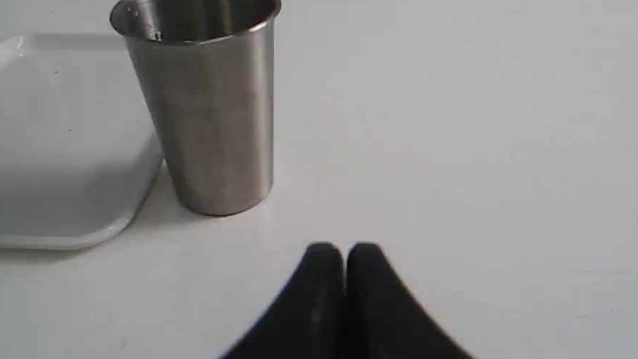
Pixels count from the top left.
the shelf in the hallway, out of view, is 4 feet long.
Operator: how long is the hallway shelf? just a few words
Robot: 4 feet long
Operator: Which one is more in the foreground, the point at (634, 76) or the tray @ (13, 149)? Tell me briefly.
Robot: For the point at (634, 76) versus the tray @ (13, 149), closer to the camera is the tray @ (13, 149).
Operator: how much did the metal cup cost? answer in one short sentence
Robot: i can't tell what the cup cost from a photo.
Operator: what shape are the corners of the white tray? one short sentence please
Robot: the tray's corners are rounded.
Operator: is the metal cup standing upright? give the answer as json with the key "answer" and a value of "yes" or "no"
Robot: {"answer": "yes"}
